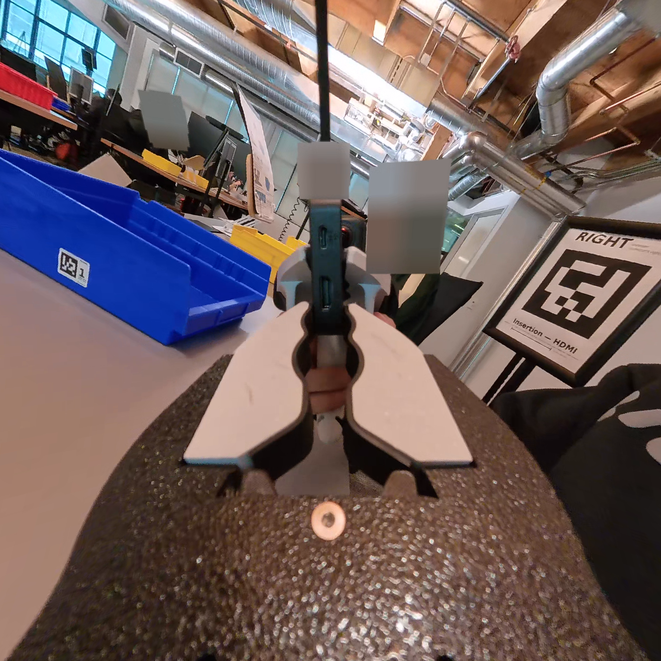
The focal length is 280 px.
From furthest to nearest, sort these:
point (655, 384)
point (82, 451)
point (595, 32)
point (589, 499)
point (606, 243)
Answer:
point (595, 32) → point (606, 243) → point (655, 384) → point (589, 499) → point (82, 451)

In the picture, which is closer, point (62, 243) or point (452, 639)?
point (452, 639)

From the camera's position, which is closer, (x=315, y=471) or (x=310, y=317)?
(x=310, y=317)

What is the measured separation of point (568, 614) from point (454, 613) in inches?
0.64

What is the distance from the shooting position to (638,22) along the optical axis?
4.751 ft

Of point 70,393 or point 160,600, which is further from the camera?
point 70,393

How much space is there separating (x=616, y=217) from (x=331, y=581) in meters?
4.22

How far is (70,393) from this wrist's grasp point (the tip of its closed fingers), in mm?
218

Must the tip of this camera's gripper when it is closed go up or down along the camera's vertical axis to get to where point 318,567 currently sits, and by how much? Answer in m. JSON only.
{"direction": "down", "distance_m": 0.048}

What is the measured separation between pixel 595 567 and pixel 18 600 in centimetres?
34.5

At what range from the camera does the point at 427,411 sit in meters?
0.07

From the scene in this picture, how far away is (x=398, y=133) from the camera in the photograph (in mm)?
4798

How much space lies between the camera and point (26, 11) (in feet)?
15.00

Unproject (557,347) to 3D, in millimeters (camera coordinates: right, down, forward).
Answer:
(461, 34, 563)

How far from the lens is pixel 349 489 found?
262 mm

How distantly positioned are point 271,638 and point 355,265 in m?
0.12

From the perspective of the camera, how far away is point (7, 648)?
0.11 meters

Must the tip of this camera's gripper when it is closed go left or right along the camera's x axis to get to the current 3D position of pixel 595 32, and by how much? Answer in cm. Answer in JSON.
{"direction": "right", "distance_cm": 161.5}

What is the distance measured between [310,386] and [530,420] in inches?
12.19

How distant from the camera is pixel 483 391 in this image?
130.34 inches

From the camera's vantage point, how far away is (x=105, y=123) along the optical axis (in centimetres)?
285.3

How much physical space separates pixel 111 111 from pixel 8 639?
4174 mm

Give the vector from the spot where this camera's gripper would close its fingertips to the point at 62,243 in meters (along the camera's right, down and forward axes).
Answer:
(-0.294, -0.085, 0.161)

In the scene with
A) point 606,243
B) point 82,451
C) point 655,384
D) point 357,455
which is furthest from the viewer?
point 606,243

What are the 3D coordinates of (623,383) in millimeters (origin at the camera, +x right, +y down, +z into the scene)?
(332, 60, 314)

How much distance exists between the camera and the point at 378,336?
0.335 ft

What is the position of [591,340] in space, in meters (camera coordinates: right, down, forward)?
(0.488, 0.019, 0.518)
